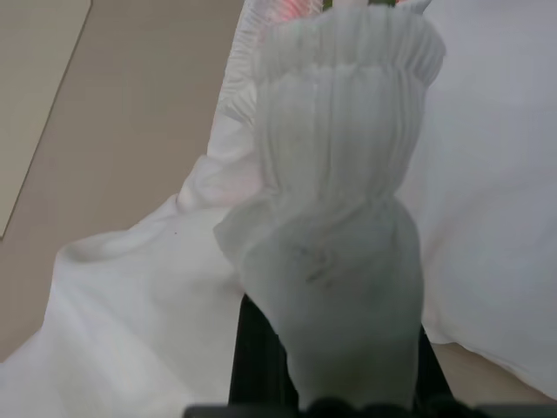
Operator: Give the depth of the spot at (453,286) relative to the camera.
(1) 15.3cm
(2) 10.5cm
Robot: (1)
Operator: Which is further into the scene, the spot at (313,116) or the spot at (87,55)?
(1) the spot at (87,55)
(2) the spot at (313,116)
Robot: (1)
Operator: How far does the spot at (337,198) lie from the point of view of this shot?
(1) 13.5cm
(2) 5.3cm
(3) 8.4cm
(4) 3.3cm
Robot: (3)
